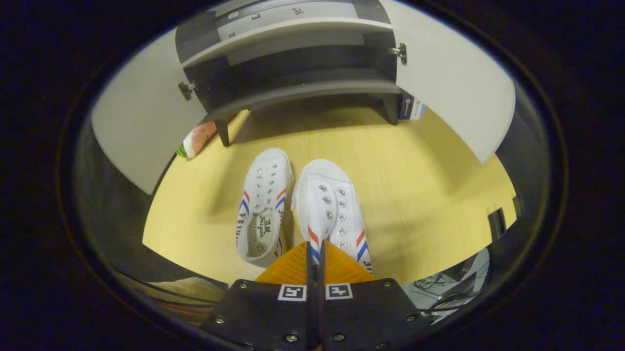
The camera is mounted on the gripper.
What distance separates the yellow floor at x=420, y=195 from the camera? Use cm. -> roughly 22.2 centimeters
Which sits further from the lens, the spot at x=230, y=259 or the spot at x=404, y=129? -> the spot at x=404, y=129
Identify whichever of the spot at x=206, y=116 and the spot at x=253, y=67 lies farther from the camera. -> the spot at x=253, y=67
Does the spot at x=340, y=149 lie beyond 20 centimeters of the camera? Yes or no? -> yes
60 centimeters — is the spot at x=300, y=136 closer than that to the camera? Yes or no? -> yes
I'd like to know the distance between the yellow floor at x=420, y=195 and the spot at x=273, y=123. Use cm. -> roughly 41.5 centimeters
